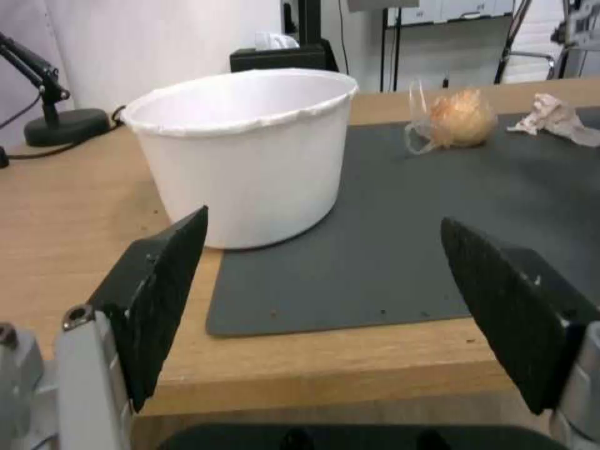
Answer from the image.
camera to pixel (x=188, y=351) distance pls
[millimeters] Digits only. 200
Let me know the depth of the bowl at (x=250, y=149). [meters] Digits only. 0.223
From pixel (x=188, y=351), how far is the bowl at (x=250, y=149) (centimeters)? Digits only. 11.3
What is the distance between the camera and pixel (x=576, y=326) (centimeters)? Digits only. 6.9
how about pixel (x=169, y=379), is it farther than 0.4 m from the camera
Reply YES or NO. NO
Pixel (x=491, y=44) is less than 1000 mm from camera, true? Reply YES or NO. NO
